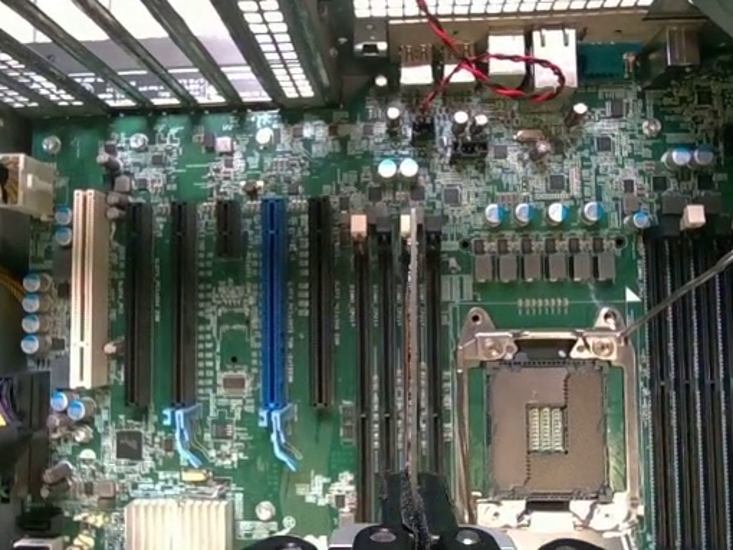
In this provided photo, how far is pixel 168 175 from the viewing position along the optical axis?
25.8 cm

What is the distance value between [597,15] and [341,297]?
0.152 meters

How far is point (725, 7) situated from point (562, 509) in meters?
0.199

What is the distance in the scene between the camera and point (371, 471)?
9.53 inches

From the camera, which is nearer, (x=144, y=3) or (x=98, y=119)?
(x=144, y=3)

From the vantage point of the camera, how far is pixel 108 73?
220 millimetres

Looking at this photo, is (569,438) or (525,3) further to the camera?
(569,438)

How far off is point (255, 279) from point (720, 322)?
7.92 inches

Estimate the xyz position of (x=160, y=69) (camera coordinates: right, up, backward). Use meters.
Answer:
(-0.079, 0.079, -0.216)

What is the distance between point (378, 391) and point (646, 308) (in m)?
0.120

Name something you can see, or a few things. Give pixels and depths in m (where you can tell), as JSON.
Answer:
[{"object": "ram", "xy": [411, 358]}, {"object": "processor socket", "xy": [539, 422], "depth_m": 0.241}]

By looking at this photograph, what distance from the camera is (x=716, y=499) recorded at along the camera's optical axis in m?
0.231

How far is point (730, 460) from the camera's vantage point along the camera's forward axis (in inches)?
9.10

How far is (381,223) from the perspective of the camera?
23.0 cm

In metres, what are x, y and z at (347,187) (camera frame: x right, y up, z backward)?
(-0.009, 0.039, -0.253)

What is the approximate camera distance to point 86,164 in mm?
260

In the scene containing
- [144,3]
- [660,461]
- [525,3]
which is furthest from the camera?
[660,461]

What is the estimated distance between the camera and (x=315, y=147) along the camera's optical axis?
10.05 inches
